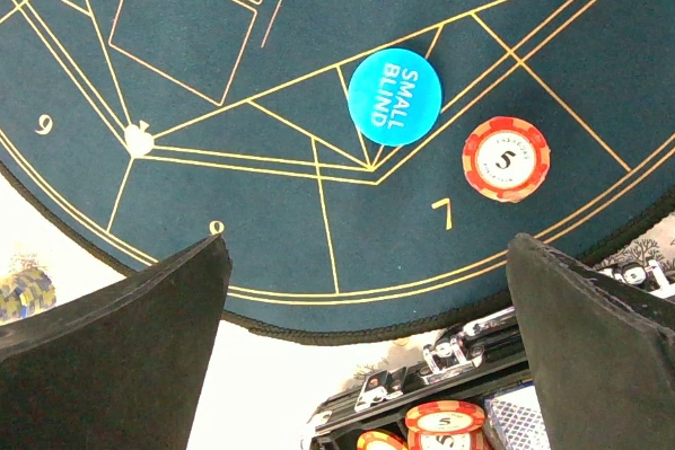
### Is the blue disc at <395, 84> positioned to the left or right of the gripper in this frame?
right

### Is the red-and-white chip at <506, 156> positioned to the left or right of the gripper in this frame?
right

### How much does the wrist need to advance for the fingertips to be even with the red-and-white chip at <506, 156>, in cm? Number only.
7.7

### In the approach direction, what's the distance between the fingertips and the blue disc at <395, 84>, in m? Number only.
0.120

